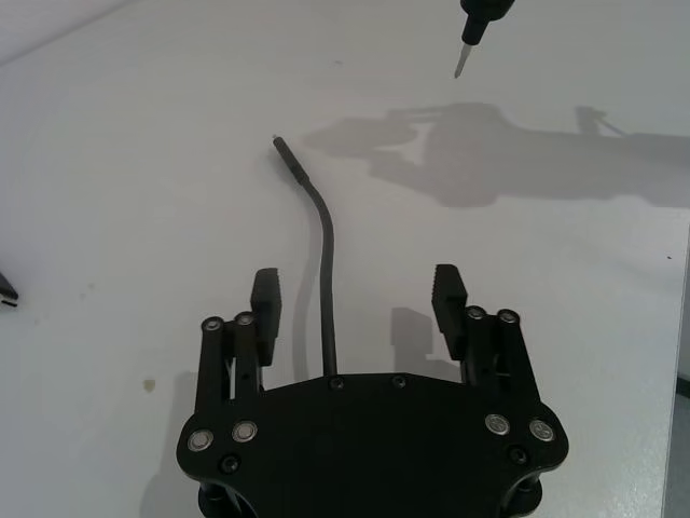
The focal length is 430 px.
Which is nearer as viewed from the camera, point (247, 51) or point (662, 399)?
point (662, 399)

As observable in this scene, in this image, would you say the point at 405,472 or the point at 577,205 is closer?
the point at 405,472

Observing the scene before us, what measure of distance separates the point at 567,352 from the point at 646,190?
11.2 cm

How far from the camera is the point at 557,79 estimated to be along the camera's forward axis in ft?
0.949

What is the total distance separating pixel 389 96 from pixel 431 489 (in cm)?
25.3

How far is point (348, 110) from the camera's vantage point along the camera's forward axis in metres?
0.280

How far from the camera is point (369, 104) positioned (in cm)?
28.3

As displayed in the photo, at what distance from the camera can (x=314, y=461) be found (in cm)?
10.2

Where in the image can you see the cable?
[326,248]

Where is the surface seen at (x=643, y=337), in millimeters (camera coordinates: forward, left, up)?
(169, -120, -31)

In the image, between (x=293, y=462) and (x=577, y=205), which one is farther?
(x=577, y=205)

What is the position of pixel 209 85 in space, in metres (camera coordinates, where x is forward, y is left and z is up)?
(0.313, 0.099, 0.130)

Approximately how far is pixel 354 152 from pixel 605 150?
0.144 metres

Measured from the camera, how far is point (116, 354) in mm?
184

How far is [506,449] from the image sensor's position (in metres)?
0.101

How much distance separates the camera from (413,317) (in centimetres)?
18.3

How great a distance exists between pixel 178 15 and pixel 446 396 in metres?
0.436

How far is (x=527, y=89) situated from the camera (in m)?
0.284
